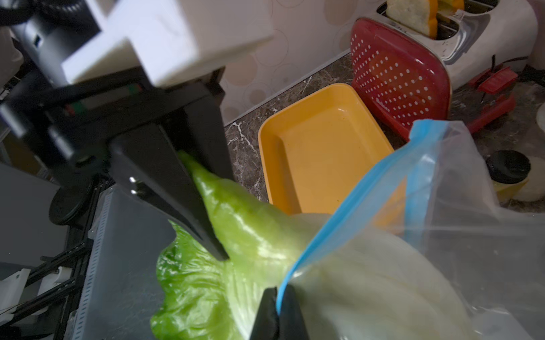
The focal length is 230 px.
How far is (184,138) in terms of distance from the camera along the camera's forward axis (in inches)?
4.95

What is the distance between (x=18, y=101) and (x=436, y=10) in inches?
18.26

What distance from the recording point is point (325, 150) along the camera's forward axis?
0.539 meters

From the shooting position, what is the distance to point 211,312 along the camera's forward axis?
0.439 ft

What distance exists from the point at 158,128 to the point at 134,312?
64.6 cm

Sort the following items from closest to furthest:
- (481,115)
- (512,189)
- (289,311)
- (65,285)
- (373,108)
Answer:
1. (289,311)
2. (512,189)
3. (481,115)
4. (373,108)
5. (65,285)

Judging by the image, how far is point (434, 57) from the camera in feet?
1.033

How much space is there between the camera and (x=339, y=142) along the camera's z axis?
0.534m

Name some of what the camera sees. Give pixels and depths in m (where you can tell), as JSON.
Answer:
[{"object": "blue zipper strip", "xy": [340, 222]}, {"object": "red-and-white toaster", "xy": [406, 75], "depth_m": 0.359}, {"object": "zipper bag", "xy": [497, 250]}]

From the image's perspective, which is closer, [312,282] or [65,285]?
[312,282]

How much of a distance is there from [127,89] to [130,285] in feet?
2.229

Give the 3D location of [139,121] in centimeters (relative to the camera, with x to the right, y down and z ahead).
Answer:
(-6.1, -2.1, 10.5)

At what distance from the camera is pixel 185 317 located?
14.0cm

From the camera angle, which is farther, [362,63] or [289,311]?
[362,63]

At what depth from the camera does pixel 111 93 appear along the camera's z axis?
0.340 feet

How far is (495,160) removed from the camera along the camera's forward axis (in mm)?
296

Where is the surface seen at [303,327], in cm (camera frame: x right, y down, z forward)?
(1.0, 4.6, 7.0)

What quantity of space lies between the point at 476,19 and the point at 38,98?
0.472 meters
